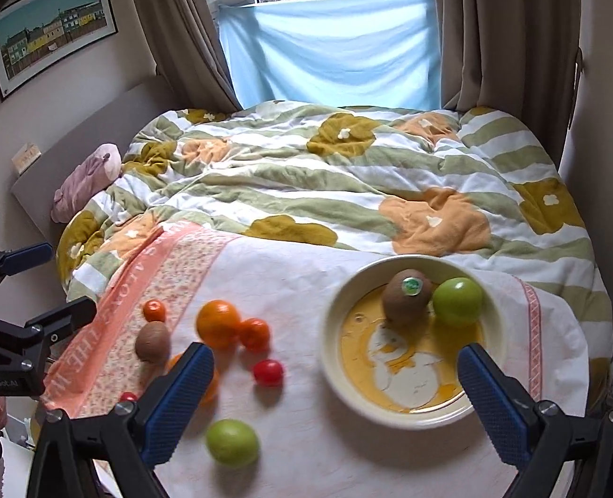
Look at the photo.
The segment joining the surface at 418,61 and the surface at 346,427 has a length of 143.5 cm.
The surface at 114,335 lies at roughly 37.3 cm from the camera.
The distance between the lens and the surface at 346,427 is 23.9 cm.
The surface at 235,250 is at a depth of 44.2 cm.
Comparing the surface at 216,371 and the surface at 346,58, the smaller distance from the camera belongs to the surface at 216,371.
The depth of the surface at 258,90 is 147.9 cm.
The estimated distance from the surface at 235,250 to the surface at 258,90 is 139.5 cm.
